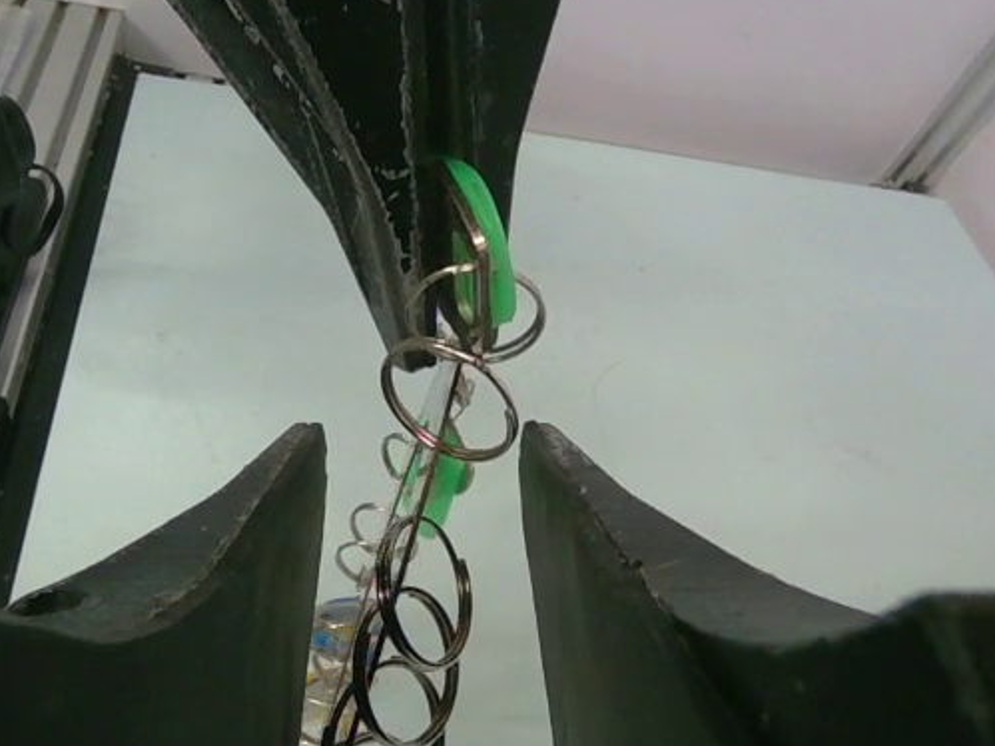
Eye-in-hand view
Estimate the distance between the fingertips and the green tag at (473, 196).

About 5.7 cm.

